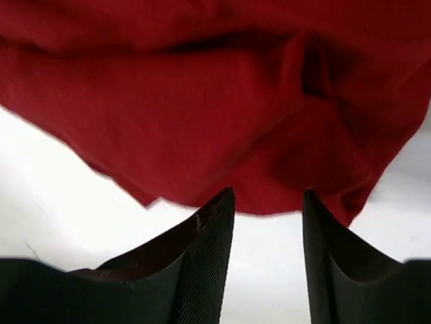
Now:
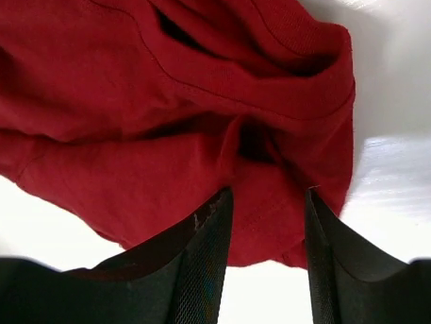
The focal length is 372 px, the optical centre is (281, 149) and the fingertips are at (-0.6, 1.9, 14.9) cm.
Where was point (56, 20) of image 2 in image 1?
out of view
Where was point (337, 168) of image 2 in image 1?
[407, 111]
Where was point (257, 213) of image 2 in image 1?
[296, 155]
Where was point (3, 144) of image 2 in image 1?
out of view
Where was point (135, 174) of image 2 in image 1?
[152, 97]
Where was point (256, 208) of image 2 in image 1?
[295, 149]
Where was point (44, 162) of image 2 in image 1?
[34, 76]
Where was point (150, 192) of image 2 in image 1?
[169, 121]
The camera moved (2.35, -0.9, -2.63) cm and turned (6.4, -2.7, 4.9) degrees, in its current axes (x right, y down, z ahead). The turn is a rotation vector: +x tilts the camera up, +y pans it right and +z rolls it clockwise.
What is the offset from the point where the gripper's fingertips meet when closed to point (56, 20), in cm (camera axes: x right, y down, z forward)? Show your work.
Match in image 1: out of view, so can't triangulate
Depth ≈ 16.5 cm
Right of the camera ≈ -10.2 cm
Down from the camera ≈ -5.8 cm
From the fingertips = (right, down, depth) - fingertips = (-10.2, -5.8, 16.5) - (-0.6, 1.9, 14.9) = (-9.6, -7.7, 1.6) cm
Would the fingertips close on that exact spot? no
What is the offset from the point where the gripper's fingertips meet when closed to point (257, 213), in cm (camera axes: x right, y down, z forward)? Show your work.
Match in image 1: (296, 155)
Lens distortion: small
Without the rotation = (296, 155) rotated by (-6.4, 2.7, -4.9) degrees = (316, 195)
Parallax in x = 316 - 257 = 59 px
Pixels from centre = 316 - 281 = 35 px
Depth = (focal length × move right - pixels from centre × move ahead) / parallax = (372 × 2.35 - 35 × (-2.63)) / 59 = (874.2 - (-92.05)) / 59 = 966.25 / 59 = 16.4 cm
Right of the camera = (x - centre x) × depth / focal length = (257 - 281) × 16.4 / 372 = -1.1 cm
Down from the camera = (y - centre y) × depth / focal length = (213 - 149) × 16.4 / 372 = 2.8 cm
From the fingertips = (right, down, depth) - fingertips = (-1.1, 2.8, 16.4) - (-0.6, 1.9, 14.9) = (-0.5, 0.9, 1.5) cm
Would the fingertips close on that exact spot? maybe
